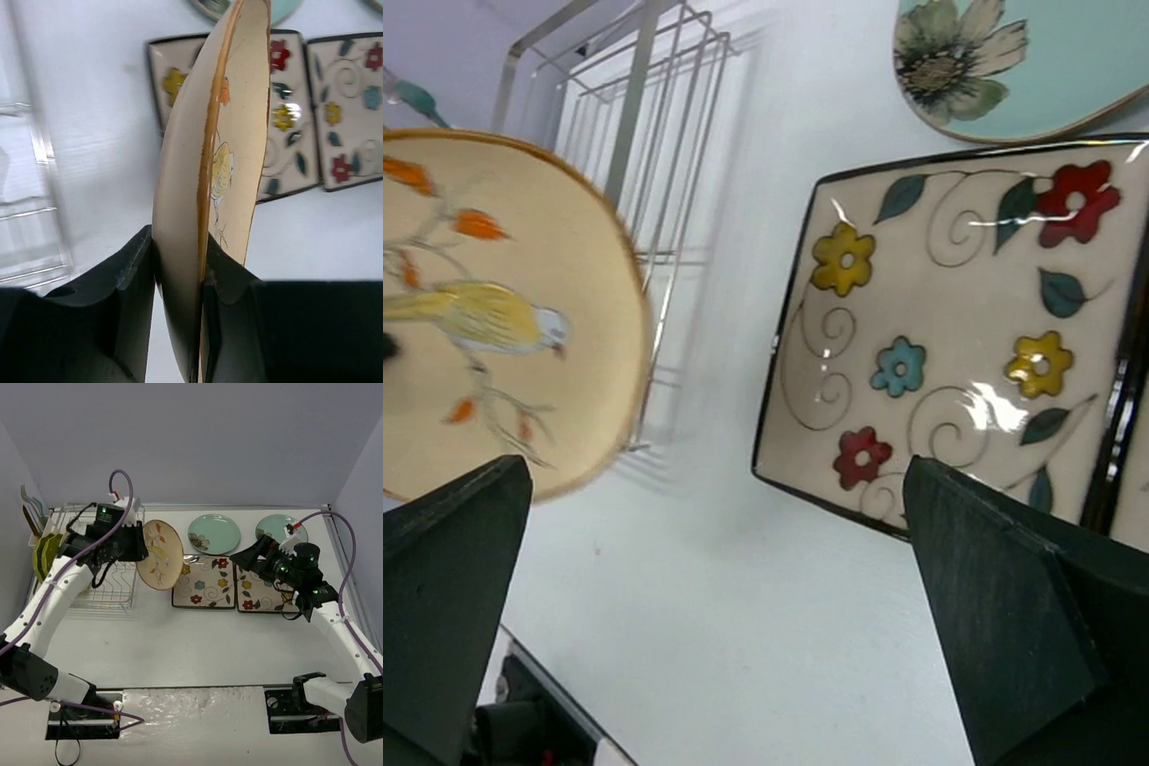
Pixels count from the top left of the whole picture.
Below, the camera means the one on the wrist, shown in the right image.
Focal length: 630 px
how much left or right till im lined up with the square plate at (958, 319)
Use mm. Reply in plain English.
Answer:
Laterally, the square plate at (958, 319) lies away from the gripper tips by 129 millimetres right.
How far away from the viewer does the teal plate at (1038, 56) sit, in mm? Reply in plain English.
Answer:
The scene depth at the teal plate at (1038, 56) is 332 millimetres.
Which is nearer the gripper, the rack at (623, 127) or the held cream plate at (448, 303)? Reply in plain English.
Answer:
Looking at the held cream plate at (448, 303) and the rack at (623, 127), the one closer to the robot's fingers is the held cream plate.
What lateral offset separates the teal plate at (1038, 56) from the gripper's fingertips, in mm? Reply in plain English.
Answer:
Lining my fingers up with the teal plate at (1038, 56) takes a sideways move of 172 millimetres right.
